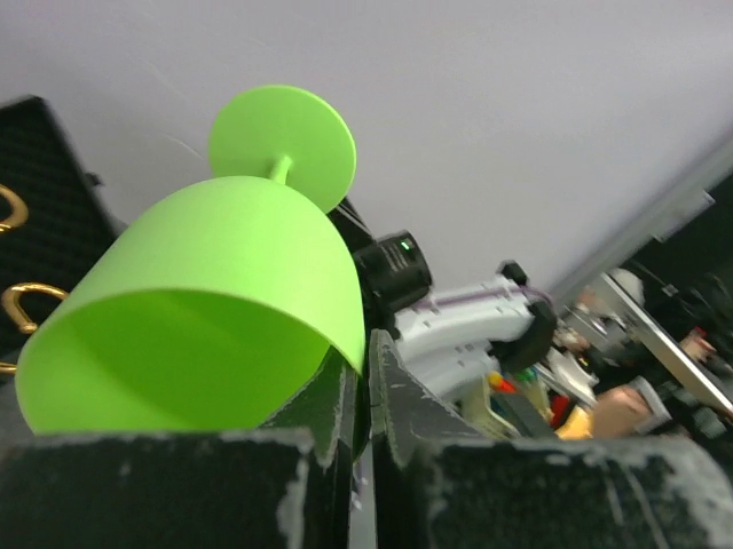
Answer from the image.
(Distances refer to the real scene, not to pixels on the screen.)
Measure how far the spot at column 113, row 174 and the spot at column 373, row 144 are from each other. 45.0 cm
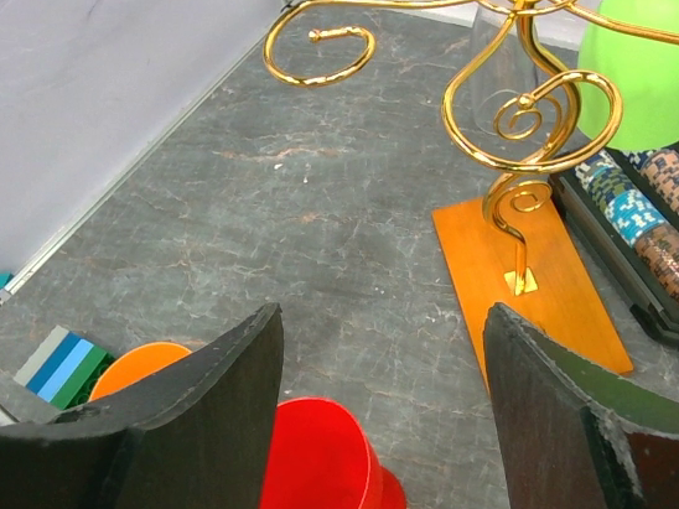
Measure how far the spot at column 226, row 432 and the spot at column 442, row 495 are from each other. 37.7 cm
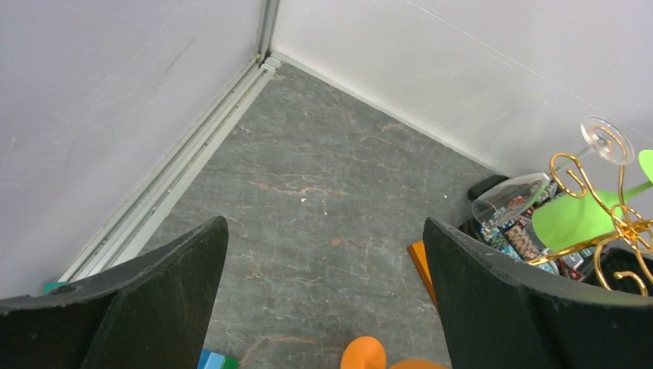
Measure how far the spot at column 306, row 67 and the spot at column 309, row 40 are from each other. 6.2 cm
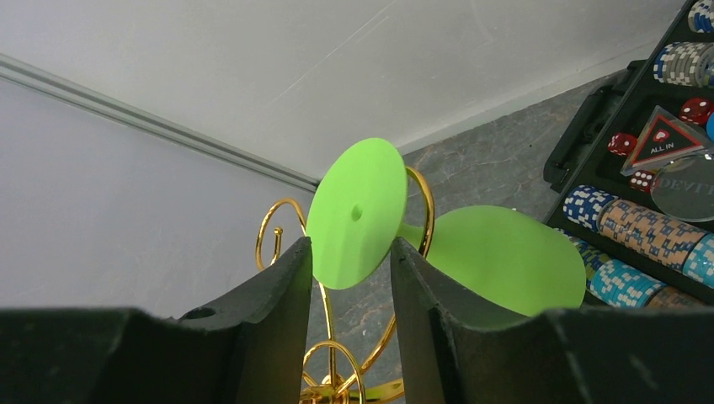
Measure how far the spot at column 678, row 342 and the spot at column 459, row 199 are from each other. 54.0 cm
